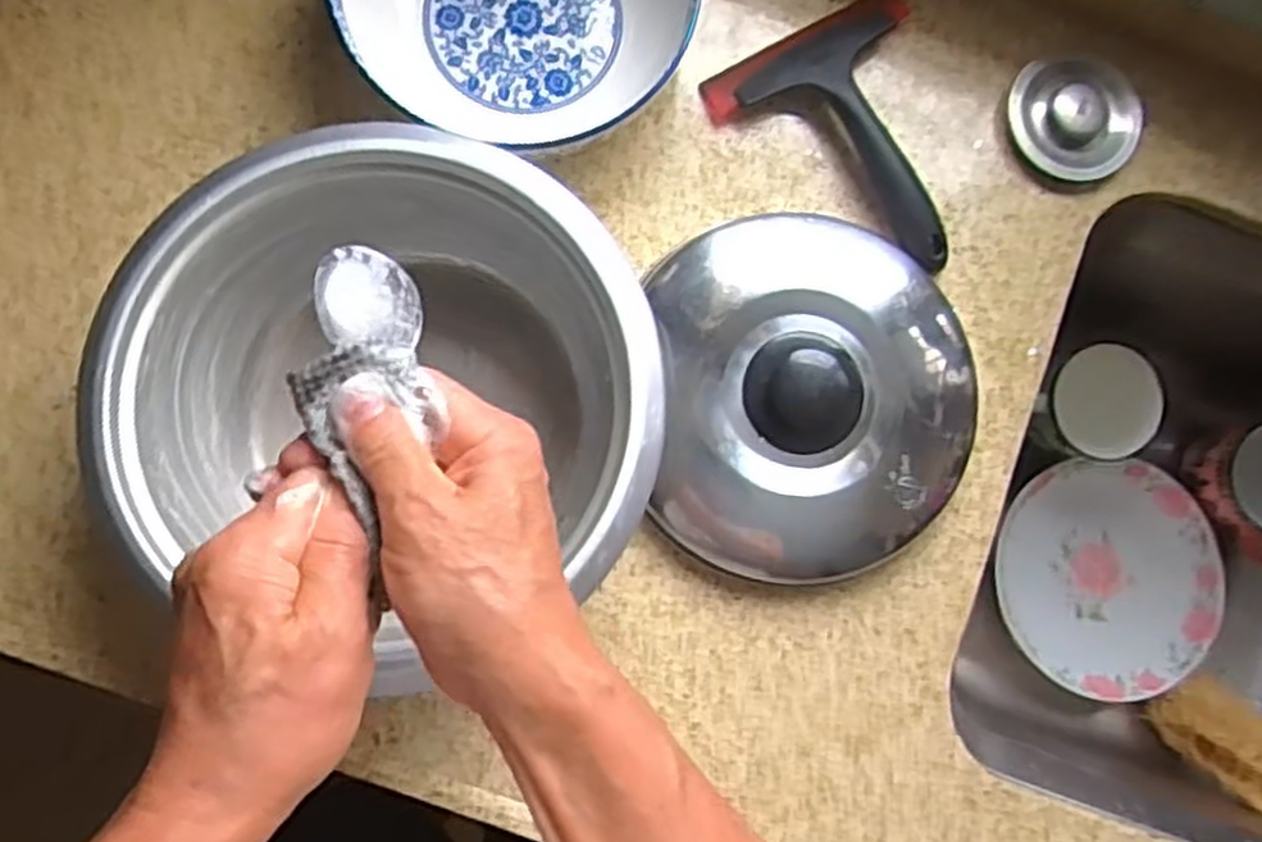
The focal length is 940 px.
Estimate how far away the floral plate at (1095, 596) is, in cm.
76.5
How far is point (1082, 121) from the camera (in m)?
0.584
